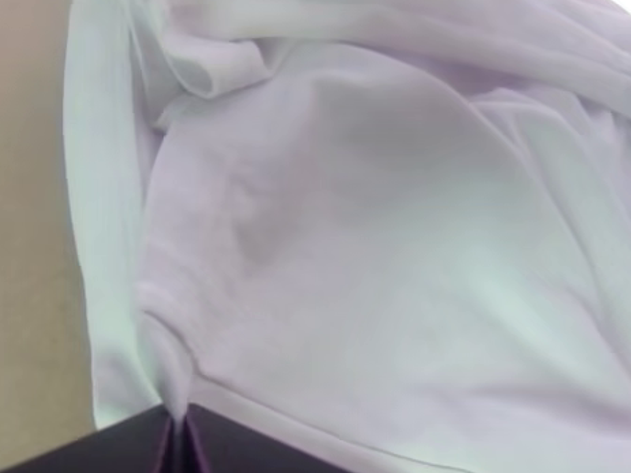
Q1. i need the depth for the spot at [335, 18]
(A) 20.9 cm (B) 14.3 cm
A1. A

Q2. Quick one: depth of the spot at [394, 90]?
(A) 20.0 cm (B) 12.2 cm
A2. A

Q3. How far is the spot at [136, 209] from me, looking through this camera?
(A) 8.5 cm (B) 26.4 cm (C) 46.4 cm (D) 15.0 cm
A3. D

